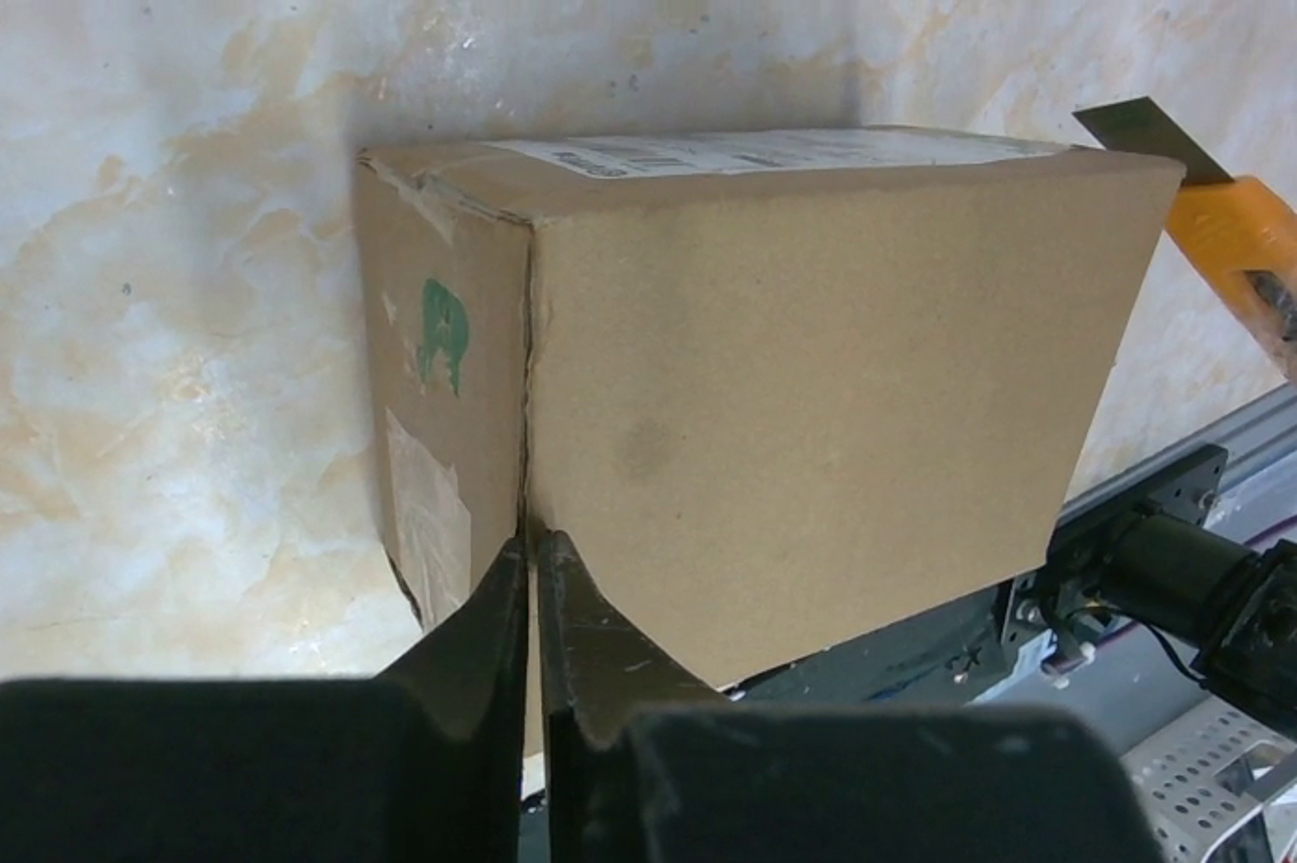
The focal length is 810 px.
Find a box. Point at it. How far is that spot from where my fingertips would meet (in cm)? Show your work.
Where the fingertips would meet: at (536, 551), depth ≈ 14.9 cm
Box: at (745, 345), depth ≈ 15.1 cm
Forward = object depth − fingertip depth = 15.1 − 14.9 = 0.2 cm
Right of the fingertips ≈ 3.9 cm
Down from the fingertips ≈ -3.8 cm
Straight-line distance = √(forward² + right² + down²) = √(0.2² + 3.9² + (-3.8)²) = 5.4 cm
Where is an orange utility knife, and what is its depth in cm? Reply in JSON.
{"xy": [1238, 231], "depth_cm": 20.1}
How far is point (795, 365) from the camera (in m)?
0.158
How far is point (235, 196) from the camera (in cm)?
18.8
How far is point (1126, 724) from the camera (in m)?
0.642
